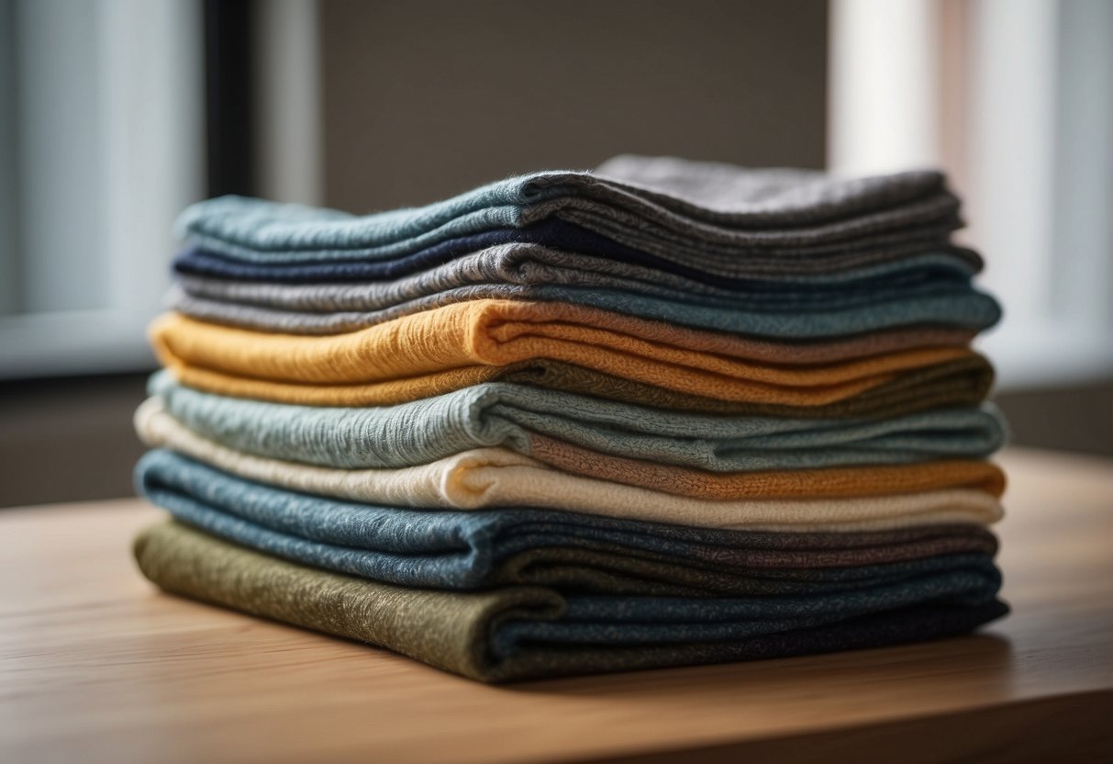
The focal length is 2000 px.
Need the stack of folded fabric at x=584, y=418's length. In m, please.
~0.327m
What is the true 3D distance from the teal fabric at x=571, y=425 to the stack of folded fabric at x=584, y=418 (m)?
~0.008m
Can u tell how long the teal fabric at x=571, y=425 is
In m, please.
~0.313m
